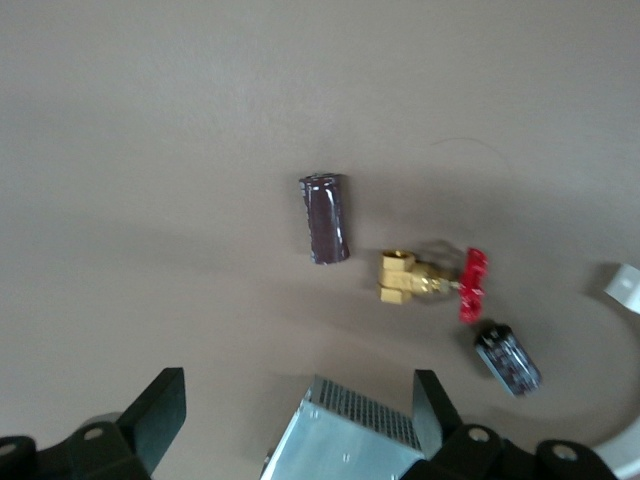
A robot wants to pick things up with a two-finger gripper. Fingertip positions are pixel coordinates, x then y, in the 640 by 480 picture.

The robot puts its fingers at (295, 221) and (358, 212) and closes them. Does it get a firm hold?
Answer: Yes

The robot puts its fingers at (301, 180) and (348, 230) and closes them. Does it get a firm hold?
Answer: No

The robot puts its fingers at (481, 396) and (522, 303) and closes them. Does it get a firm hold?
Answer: Yes

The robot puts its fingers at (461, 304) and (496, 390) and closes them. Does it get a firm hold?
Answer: No

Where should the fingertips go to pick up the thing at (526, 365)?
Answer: [[473, 370], [533, 338]]

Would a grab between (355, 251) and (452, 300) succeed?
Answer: No

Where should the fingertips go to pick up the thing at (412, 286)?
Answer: [[378, 307], [484, 243]]

